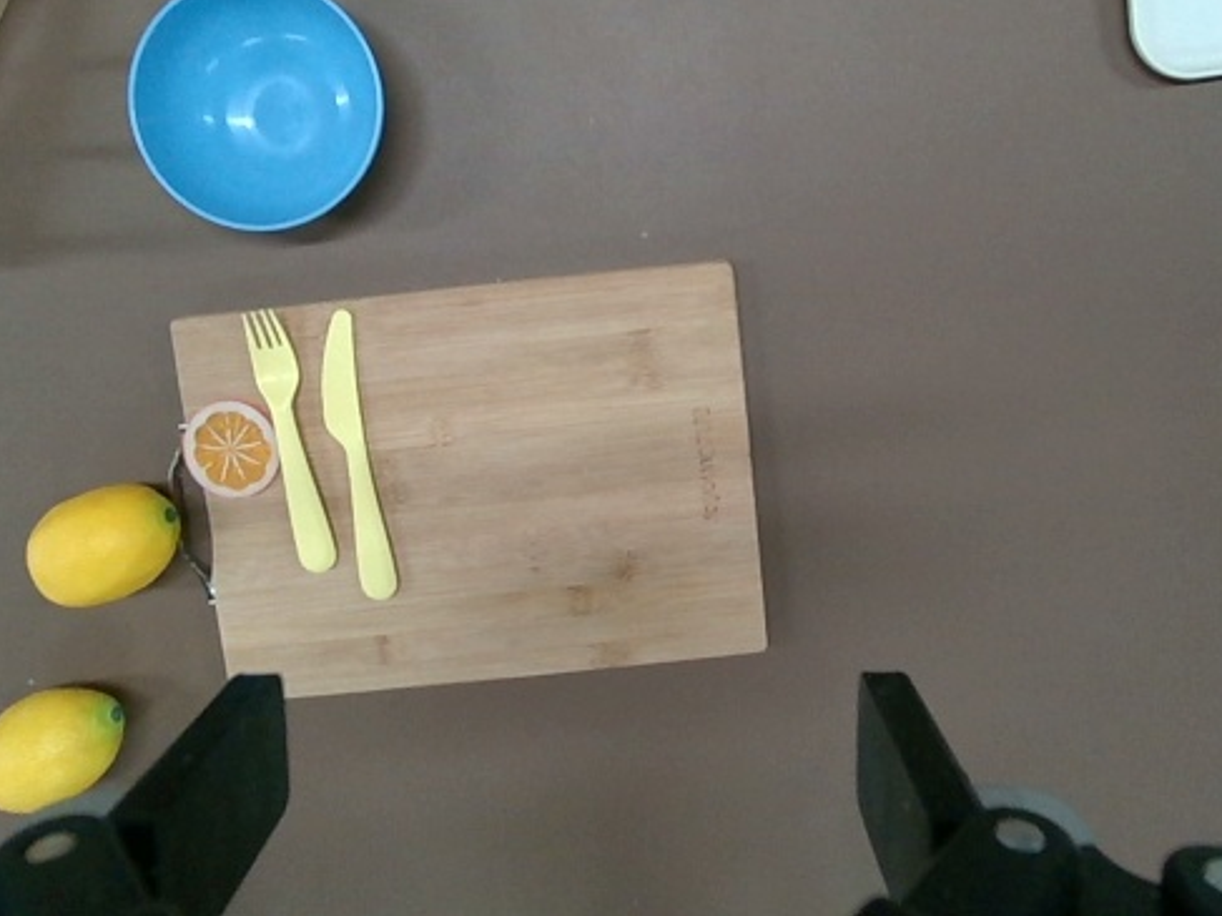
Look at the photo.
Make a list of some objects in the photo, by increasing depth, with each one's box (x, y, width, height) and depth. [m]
yellow lemon: [28, 484, 153, 123], 0.533 m
yellow fork: [243, 309, 93, 263], 0.563 m
yellow knife: [321, 309, 78, 291], 0.566 m
orange slice: [183, 402, 96, 97], 0.570 m
wooden cutting board: [171, 264, 594, 431], 0.576 m

